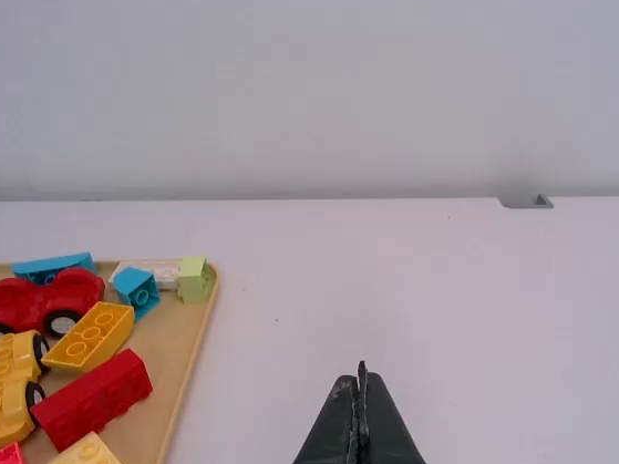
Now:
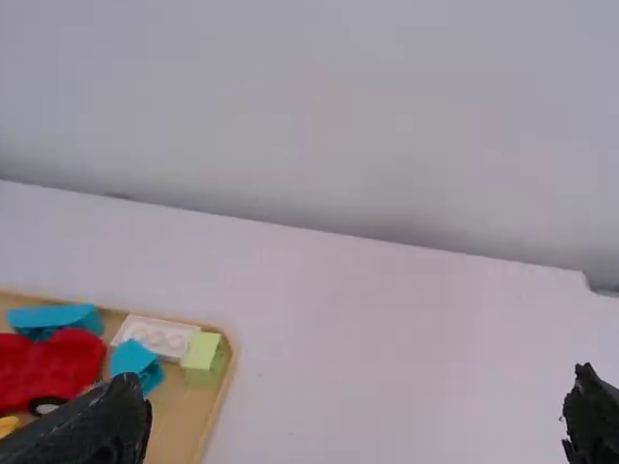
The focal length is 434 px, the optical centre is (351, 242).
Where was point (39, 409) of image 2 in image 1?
[53, 324]
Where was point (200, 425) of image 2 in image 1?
[198, 324]
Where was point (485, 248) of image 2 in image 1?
[417, 194]
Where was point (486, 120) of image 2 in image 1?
[394, 79]
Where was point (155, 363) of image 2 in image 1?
[151, 281]
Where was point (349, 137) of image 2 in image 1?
[289, 111]
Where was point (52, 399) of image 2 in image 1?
[63, 313]
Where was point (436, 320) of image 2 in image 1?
[385, 238]
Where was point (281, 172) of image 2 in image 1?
[237, 151]
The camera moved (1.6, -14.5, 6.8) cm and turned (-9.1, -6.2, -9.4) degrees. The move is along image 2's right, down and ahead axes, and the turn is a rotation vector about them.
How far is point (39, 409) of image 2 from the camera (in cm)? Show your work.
In image 1: (53, 324)
Lens distortion: small
With the camera's turn undone = (53, 324) rotated by (9.1, 6.2, 9.4) degrees = (116, 209)
Shift in y = 209 - 409 = -200 px
Pixels from centre = 209 - 242 = -33 px
Depth = (focal length * move down - pixels from centre * move ahead) / shift = (434 * (-14.5) - (-33) * 6.8) / (-200) = (-6293 - (-224.4)) / (-200) = -6068.6 / (-200) = 30.3 cm
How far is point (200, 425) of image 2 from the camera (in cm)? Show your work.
In image 1: (198, 324)
Lens distortion: small
With the camera's turn undone = (198, 324) rotated by (9.1, 6.2, 9.4) degrees = (245, 232)
Shift in y = 232 - 425 = -193 px
Pixels from centre = 232 - 242 = -10 px
Depth = (focal length * move down - pixels from centre * move ahead) / shift = (434 * (-14.5) - (-10) * 6.8) / (-193) = (-6293 - (-68)) / (-193) = -6225 / (-193) = 32.3 cm
